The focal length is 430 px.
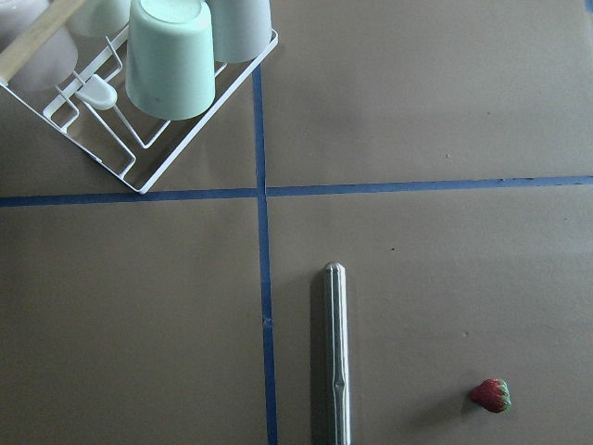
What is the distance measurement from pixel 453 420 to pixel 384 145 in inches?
11.55

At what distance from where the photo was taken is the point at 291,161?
1.509 ft

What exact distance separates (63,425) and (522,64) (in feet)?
2.024

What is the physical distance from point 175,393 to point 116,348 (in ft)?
0.239

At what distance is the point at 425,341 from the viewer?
1.455 feet

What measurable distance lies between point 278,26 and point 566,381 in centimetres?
49.0

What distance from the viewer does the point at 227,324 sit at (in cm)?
43.2

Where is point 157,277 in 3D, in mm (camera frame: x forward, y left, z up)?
(433, 140, -53)

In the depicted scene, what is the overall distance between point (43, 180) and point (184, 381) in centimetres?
24.9

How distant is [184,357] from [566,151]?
470 millimetres

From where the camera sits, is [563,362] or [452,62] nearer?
[563,362]

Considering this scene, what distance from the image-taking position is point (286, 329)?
43.5 centimetres

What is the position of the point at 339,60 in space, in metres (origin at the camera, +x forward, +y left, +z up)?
(0.480, -0.047, 0.183)

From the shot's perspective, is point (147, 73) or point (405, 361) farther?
point (405, 361)

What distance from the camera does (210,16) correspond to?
32.4cm

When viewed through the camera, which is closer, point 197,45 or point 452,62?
point 197,45

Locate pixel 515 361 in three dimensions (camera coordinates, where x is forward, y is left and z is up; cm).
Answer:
(44.7, -22.7, -14.1)

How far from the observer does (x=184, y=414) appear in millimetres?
417

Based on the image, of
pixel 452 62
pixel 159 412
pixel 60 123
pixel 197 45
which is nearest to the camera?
pixel 197 45

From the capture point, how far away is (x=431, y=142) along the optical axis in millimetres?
474

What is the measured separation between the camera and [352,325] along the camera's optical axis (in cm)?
44.0

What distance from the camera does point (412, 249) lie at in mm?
456

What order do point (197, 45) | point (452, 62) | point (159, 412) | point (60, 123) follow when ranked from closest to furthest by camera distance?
1. point (197, 45)
2. point (159, 412)
3. point (60, 123)
4. point (452, 62)
